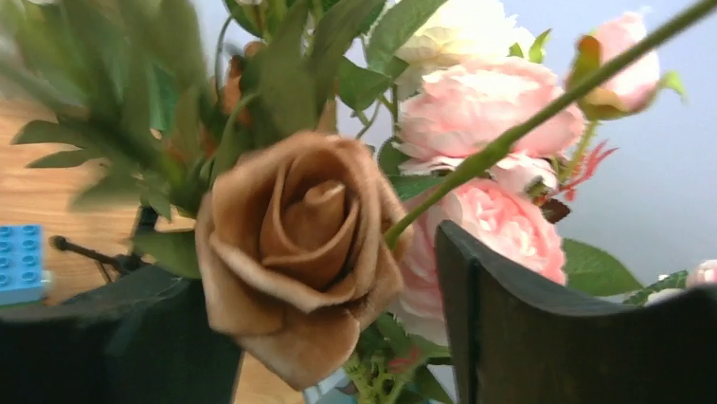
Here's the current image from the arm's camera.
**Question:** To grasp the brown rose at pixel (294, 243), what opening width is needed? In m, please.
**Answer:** 0.048 m.

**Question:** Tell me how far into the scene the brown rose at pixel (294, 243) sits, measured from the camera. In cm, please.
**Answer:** 8.7 cm.

